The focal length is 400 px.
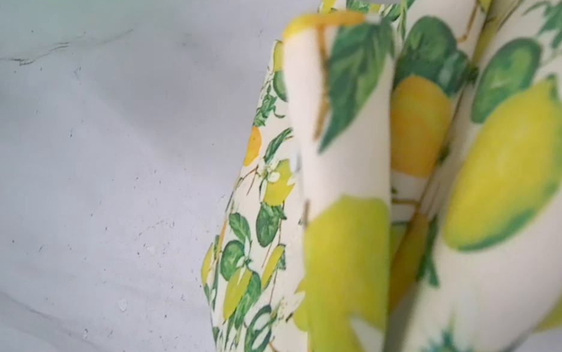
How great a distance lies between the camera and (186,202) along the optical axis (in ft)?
1.04

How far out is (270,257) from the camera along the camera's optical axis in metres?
0.19

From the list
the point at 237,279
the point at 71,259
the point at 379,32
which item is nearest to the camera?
the point at 379,32

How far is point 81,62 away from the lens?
0.42 metres

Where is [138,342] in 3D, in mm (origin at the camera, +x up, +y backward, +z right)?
(-112, -333, -100)

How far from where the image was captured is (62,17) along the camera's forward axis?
45.7cm

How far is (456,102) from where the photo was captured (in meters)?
0.08

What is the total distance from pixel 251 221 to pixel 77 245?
23.1cm

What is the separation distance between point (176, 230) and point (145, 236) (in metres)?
0.03

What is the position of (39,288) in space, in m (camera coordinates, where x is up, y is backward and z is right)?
(-0.091, -0.418, -0.211)

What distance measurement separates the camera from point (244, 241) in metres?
0.22

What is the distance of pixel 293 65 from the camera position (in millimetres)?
70

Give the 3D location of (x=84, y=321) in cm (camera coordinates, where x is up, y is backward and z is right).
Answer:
(-10.7, -37.3, -15.4)

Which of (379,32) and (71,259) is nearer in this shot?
(379,32)

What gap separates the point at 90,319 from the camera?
369 millimetres

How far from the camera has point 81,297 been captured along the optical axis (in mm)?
379

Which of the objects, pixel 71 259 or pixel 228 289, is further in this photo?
pixel 71 259

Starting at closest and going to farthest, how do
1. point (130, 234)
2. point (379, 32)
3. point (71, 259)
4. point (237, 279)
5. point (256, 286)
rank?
point (379, 32) < point (256, 286) < point (237, 279) < point (130, 234) < point (71, 259)

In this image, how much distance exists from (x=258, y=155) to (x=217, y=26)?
0.434ft

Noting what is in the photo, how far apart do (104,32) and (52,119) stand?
10.0cm

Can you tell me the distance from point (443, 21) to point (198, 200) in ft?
0.84

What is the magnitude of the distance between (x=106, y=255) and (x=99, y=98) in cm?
13.5
